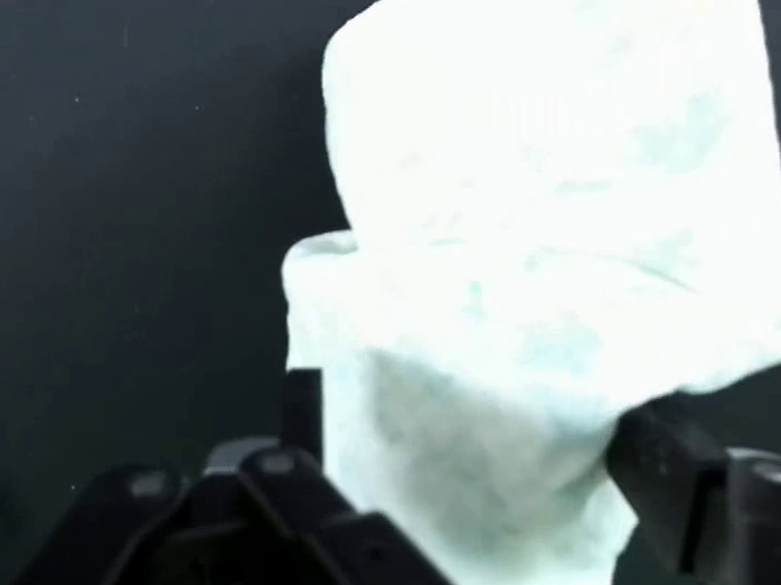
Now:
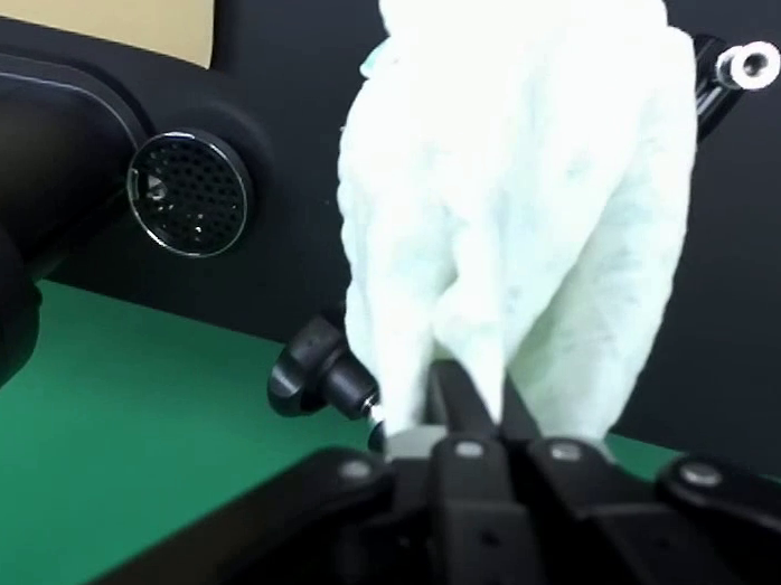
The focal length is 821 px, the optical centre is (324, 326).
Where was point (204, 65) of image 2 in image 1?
out of view
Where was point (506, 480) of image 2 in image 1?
on the gripper
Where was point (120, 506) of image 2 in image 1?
out of view
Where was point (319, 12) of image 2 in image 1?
out of view
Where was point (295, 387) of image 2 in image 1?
out of view
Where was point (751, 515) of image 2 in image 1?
on the gripper
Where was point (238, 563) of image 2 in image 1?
on the gripper
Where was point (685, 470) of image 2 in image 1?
on the gripper
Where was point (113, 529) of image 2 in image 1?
out of view
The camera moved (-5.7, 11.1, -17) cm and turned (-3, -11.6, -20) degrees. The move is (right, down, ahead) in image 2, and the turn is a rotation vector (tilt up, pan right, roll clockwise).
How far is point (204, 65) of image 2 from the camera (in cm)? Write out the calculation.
Same point in image 1: out of view, so can't triangulate
Estimated depth ≈ 54.3 cm
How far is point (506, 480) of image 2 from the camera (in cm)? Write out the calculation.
Same point in image 1: it moves with the camera, so can't triangulate
Estimated depth ≈ 12.0 cm
